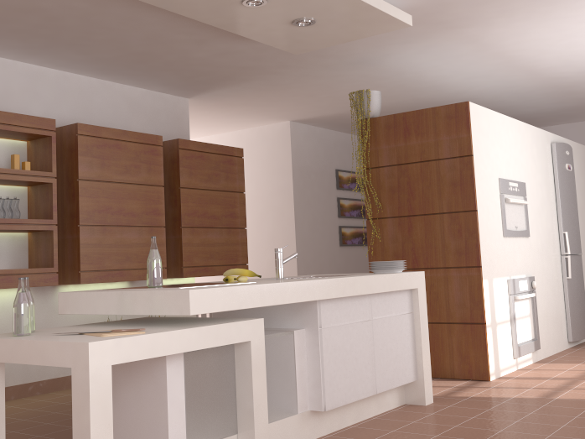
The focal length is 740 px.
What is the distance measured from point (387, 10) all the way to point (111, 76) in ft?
8.67

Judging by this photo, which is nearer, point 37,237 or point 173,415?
point 173,415

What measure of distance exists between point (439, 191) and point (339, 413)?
7.10ft

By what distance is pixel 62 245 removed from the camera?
18.1ft

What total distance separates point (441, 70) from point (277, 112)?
6.73 ft

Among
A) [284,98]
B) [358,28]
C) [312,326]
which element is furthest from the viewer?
[284,98]

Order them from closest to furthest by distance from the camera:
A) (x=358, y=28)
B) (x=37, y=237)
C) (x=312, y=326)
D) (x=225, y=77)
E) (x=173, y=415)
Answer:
1. (x=173, y=415)
2. (x=312, y=326)
3. (x=358, y=28)
4. (x=37, y=237)
5. (x=225, y=77)

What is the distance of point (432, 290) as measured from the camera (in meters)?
5.60

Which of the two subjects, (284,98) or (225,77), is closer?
(225,77)

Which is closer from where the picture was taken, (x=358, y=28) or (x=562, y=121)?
(x=358, y=28)

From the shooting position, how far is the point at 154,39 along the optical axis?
517 centimetres

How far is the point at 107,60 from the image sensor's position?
5601mm

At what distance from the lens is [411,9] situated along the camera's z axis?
4.86 meters

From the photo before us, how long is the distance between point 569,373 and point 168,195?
346cm

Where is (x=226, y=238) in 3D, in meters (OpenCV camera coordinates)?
(-0.60, 0.18, 6.81)

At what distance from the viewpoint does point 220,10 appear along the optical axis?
4249 millimetres

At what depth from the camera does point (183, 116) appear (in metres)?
6.98

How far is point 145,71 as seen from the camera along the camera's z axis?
6.00 m

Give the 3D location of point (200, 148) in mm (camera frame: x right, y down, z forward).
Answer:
(-822, -630, 6599)

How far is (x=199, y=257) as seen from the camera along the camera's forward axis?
6.49 meters

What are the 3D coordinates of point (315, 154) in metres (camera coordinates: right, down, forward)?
(0.27, -0.78, 8.86)

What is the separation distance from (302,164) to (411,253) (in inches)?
124

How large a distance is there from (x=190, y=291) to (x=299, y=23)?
2262 millimetres
